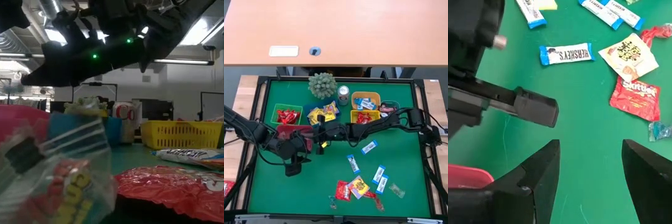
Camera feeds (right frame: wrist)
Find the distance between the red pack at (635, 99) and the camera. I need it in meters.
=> I'd estimate 0.321 meters.
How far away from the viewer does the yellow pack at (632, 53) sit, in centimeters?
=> It's about 34.5 centimeters away.
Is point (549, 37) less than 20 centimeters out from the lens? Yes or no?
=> No
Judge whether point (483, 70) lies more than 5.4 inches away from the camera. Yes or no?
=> Yes
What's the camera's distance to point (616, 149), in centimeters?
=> About 29.5 centimeters.
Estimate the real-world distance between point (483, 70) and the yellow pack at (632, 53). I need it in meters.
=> Somewhere around 0.246 meters.
